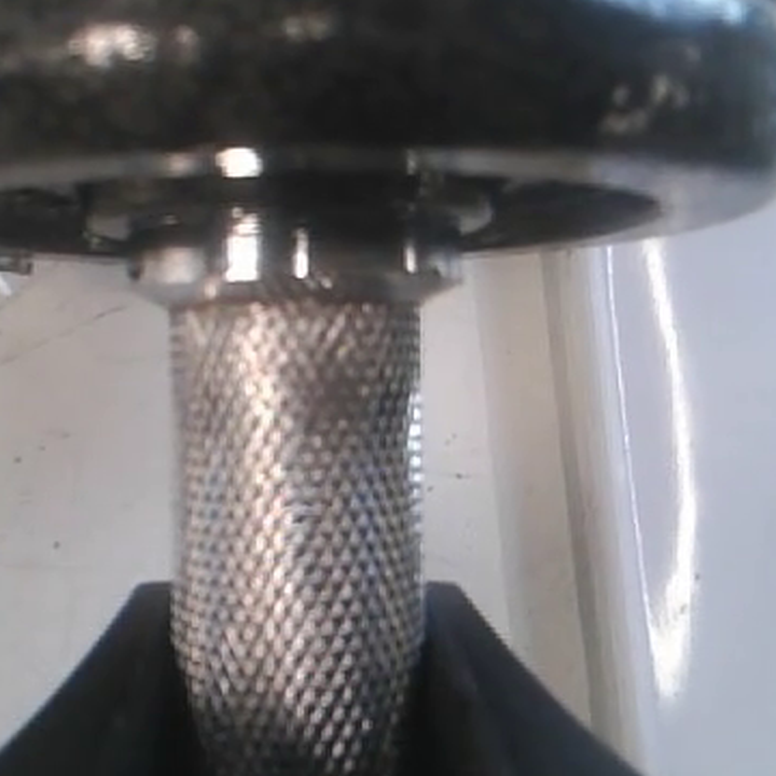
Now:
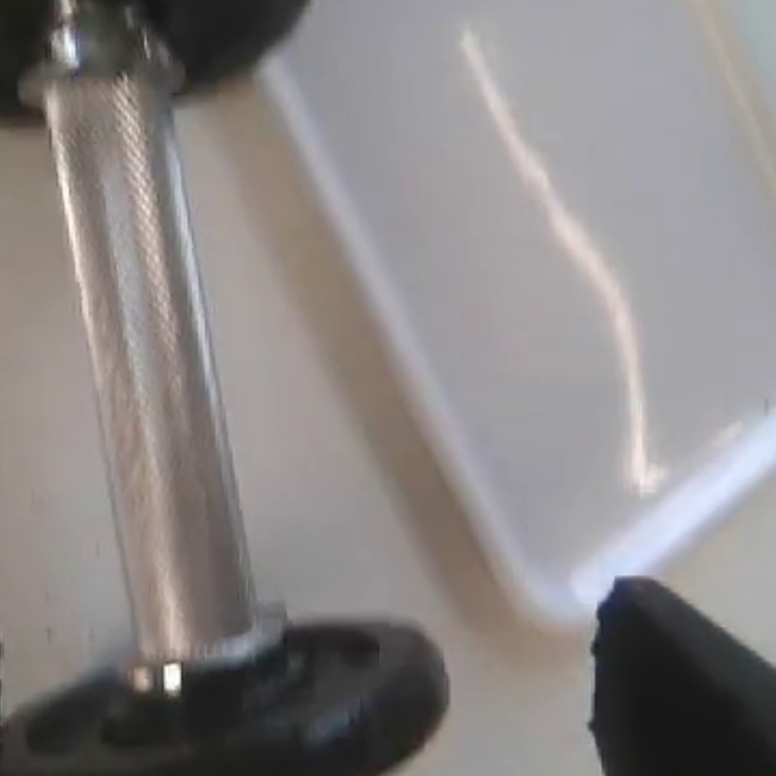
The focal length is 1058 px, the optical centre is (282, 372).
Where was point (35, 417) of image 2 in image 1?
hidden
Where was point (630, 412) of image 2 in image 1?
out of view
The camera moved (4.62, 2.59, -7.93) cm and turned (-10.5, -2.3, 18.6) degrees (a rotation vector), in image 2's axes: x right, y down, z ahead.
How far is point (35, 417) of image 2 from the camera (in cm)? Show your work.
Match in image 1: hidden, so can't triangulate
Estimated depth ≈ 25.3 cm
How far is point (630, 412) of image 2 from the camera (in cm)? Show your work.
Match in image 1: out of view, so can't triangulate
Estimated depth ≈ 32.4 cm
